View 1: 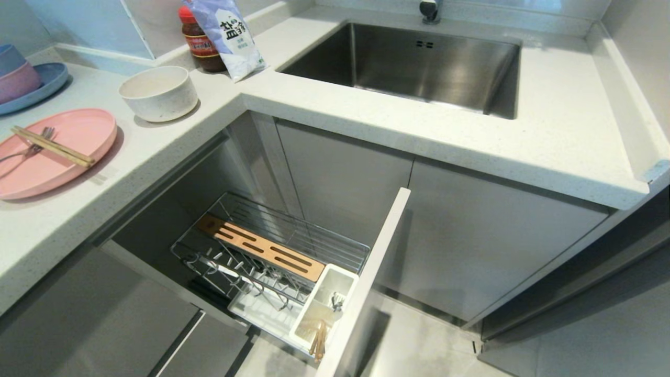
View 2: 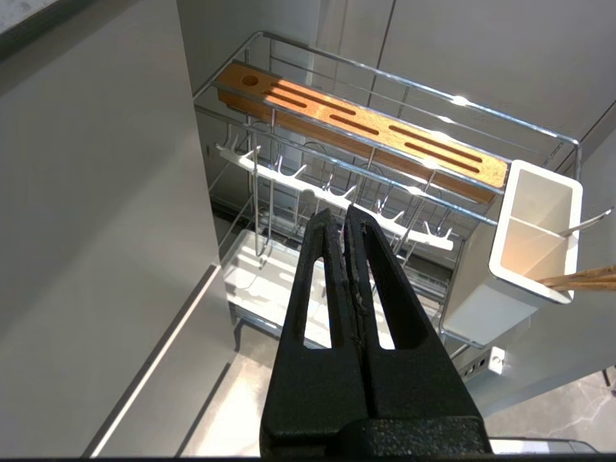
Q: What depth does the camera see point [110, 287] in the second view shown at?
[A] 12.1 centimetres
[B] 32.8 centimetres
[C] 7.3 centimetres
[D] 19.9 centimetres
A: B
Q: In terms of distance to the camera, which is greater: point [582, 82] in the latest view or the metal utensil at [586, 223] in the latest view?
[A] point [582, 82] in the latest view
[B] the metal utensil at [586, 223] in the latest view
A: A
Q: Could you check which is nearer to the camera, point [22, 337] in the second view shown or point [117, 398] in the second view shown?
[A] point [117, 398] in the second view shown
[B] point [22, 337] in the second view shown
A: B
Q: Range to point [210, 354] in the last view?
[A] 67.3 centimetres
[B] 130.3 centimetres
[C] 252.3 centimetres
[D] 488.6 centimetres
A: A
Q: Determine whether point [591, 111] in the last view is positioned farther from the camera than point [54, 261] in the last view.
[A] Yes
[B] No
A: A
